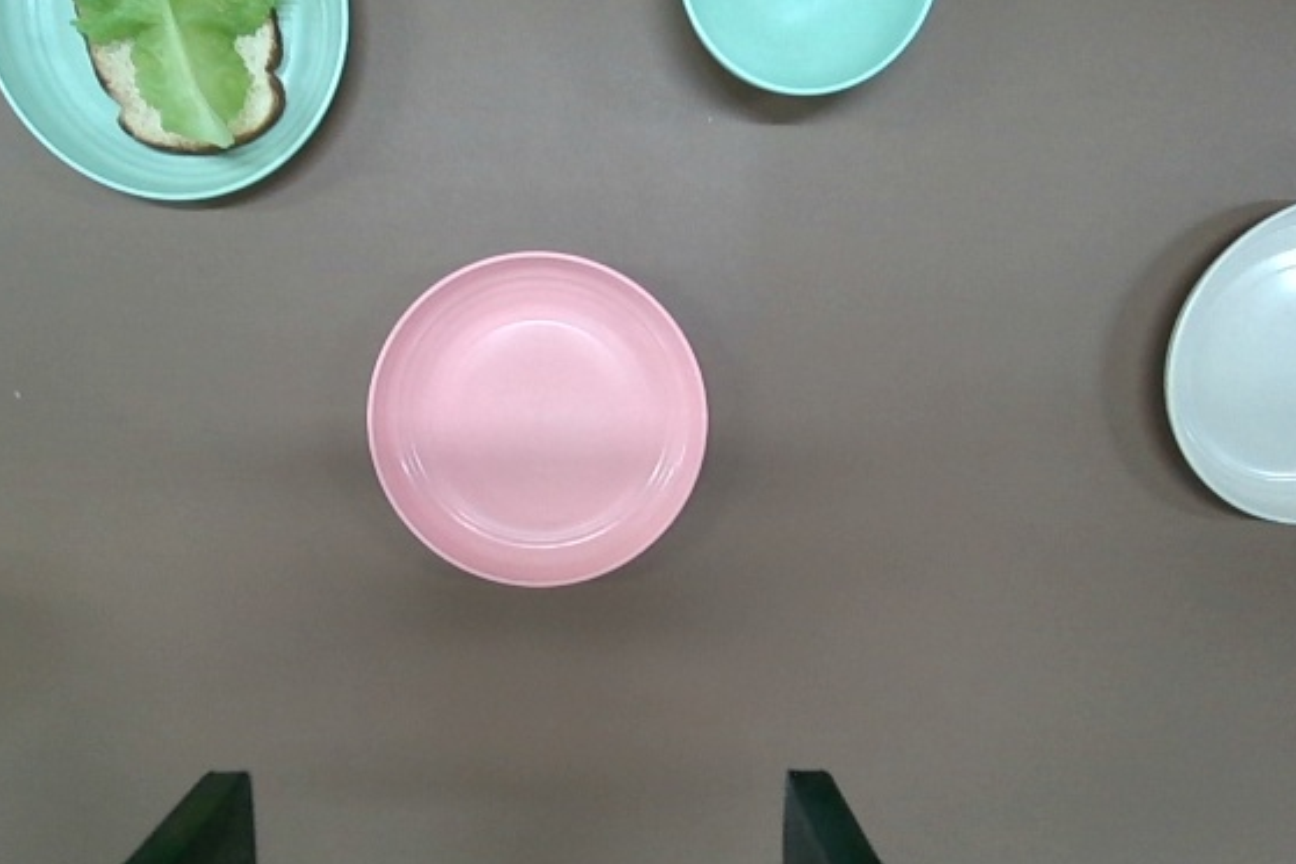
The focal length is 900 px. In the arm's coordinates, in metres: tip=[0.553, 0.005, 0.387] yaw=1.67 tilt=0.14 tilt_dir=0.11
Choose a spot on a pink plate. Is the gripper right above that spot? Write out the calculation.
Pink plate: pixel (537, 393)
Spot straight below the gripper: (560, 408)
Offset right in the picture ≈ -0.013 m
Offset up in the picture ≈ 0.009 m
Picture right, in the arm's axes = (cos(yaw), sin(yaw)) = (cos(1.67), sin(1.67)) = (-0.099, 0.995)
Picture up, in the arm's axes = (-sin(yaw), cos(yaw)) = (-0.995, -0.099)
Move = offset right × picture right + offset up × picture up = -0.013 × (-0.099, 0.995) + 0.009 × (-0.995, -0.099) = (-0.008, -0.014) m
Target = tip + move = (0.553, 0.005) + (-0.008, -0.014) = (0.545, -0.009) m
Distance to move = √((-0.008)² + (-0.014)²) = 0.016 m
Lined up (within 0.02 m)? 0.016 < 0.02, so yes
